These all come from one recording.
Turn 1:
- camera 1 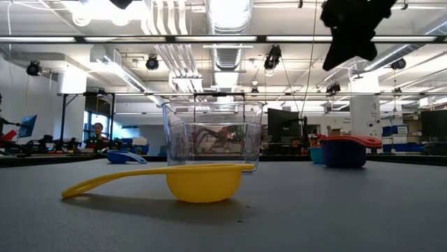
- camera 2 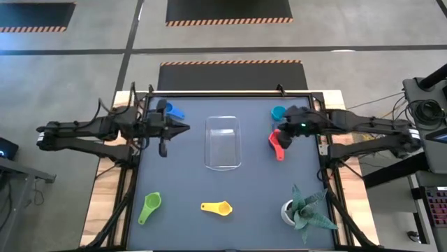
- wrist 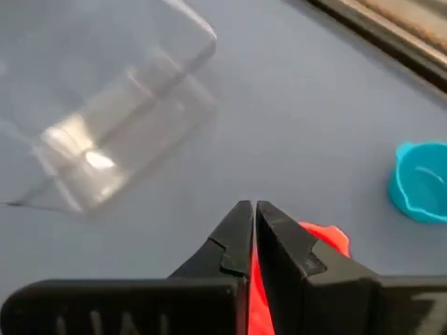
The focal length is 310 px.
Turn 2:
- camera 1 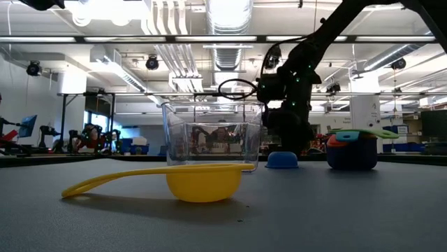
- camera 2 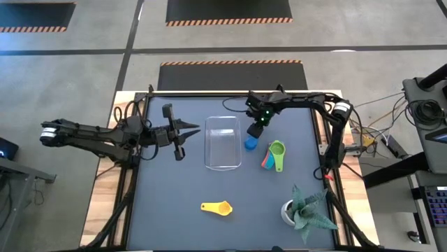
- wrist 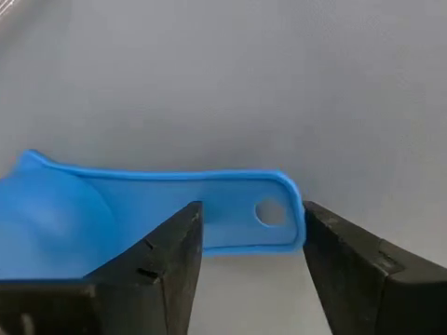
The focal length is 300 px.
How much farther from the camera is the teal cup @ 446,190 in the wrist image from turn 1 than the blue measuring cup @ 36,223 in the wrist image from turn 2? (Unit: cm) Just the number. 18.1
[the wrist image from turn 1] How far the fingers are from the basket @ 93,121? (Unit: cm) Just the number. 34.1
